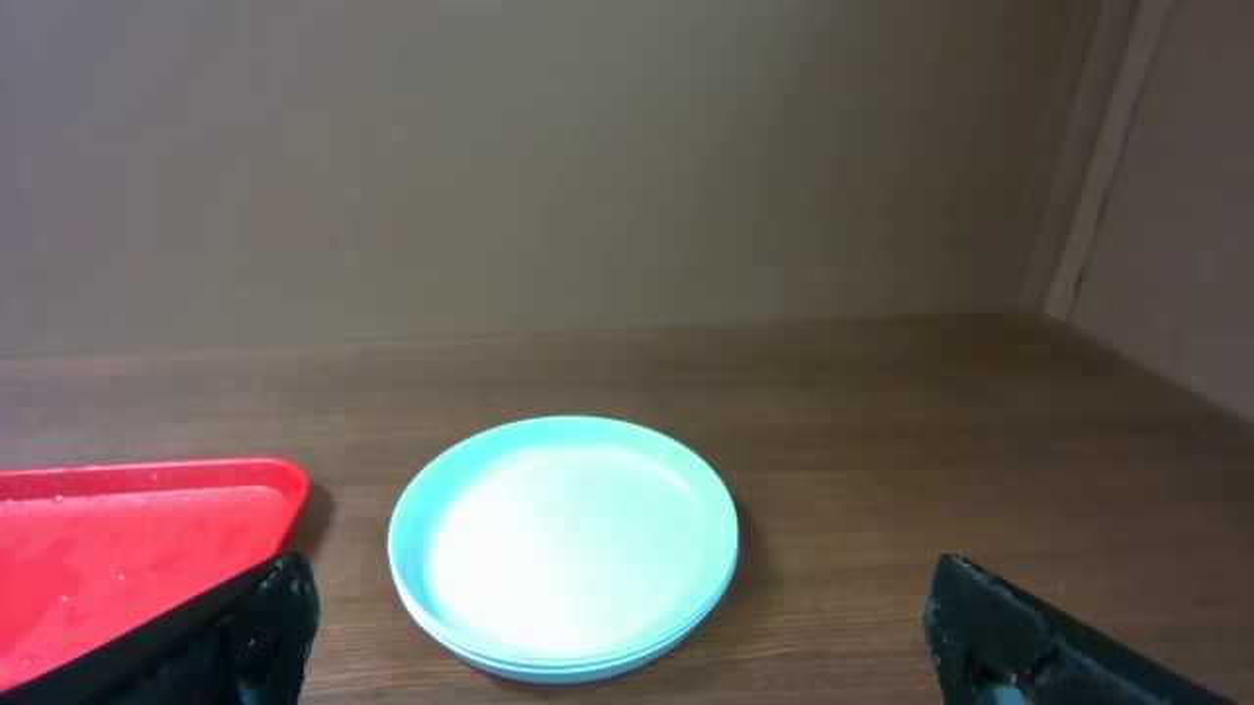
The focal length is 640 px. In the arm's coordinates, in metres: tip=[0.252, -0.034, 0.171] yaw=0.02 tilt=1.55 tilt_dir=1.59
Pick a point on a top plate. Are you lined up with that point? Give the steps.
Top plate: at (563, 527)
Going straight down, the gripper lands: below the picture
Offset right in the picture ~ -0.034 m
Offset up in the picture ~ 0.209 m
Picture right, in the arm's axes = (cos(yaw), sin(yaw)) = (cos(0.02), sin(0.02)) = (1.000, 0.020)
Picture up, in the arm's axes = (-sin(yaw), cos(yaw)) = (-0.020, 1.000)
Move = offset right * picture right + offset up * picture up = -0.034 * (1.000, 0.020) + 0.209 * (-0.020, 1.000) = (-0.038, 0.208) m
Target = tip + move = (0.252, -0.034) + (-0.038, 0.208) = (0.214, 0.174) m
Distance to move = sqrt((-0.038)**2 + 0.208**2) = 0.211 m
Lined up (within 0.02 m)? 0.211 >= 0.02, so no
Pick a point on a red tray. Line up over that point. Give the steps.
Red tray: at (124, 535)
Going straight down, the gripper lands: below the picture
Offset right in the picture ~ -0.289 m
Offset up in the picture ~ 0.209 m
Picture right, in the arm's axes = (cos(yaw), sin(yaw)) = (cos(0.02), sin(0.02)) = (1.000, 0.020)
Picture up, in the arm's axes = (-sin(yaw), cos(yaw)) = (-0.020, 1.000)
Move = offset right * picture right + offset up * picture up = -0.289 * (1.000, 0.020) + 0.209 * (-0.020, 1.000) = (-0.293, 0.203) m
Target = tip + move = (0.252, -0.034) + (-0.293, 0.203) = (-0.041, 0.169) m
Distance to move = sqrt((-0.293)**2 + 0.203**2) = 0.356 m
Lined up to begin with (within 0.02 m)? 0.356 >= 0.02, so no
